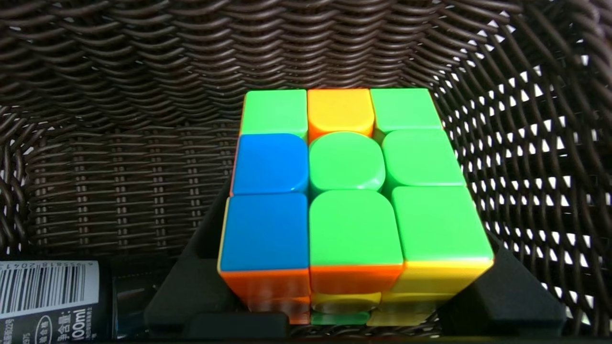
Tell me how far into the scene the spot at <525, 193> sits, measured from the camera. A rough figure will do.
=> 15 centimetres or so.
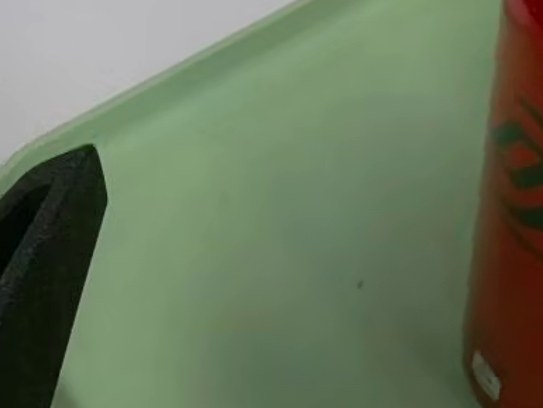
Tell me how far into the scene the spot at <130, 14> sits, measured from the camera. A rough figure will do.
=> 32 centimetres or so.
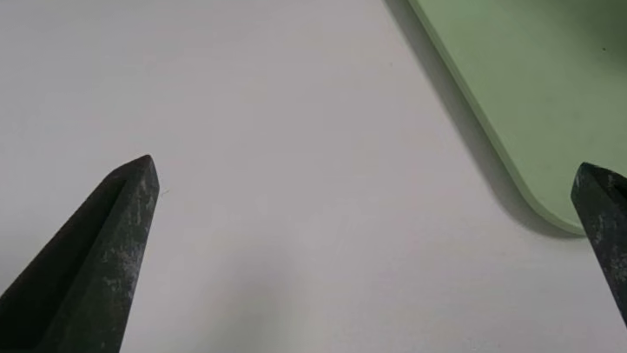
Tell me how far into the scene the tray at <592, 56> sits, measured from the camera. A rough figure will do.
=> 29 centimetres or so.
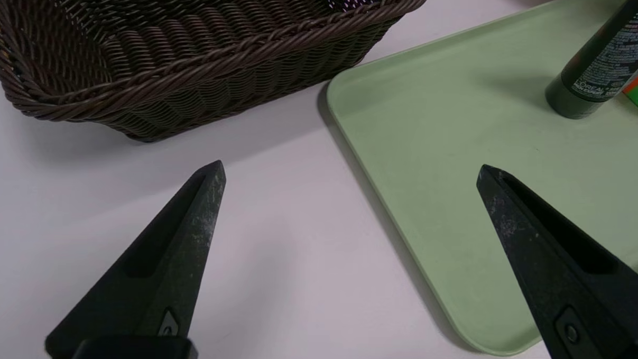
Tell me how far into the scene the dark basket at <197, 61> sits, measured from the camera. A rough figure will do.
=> 22 centimetres or so.
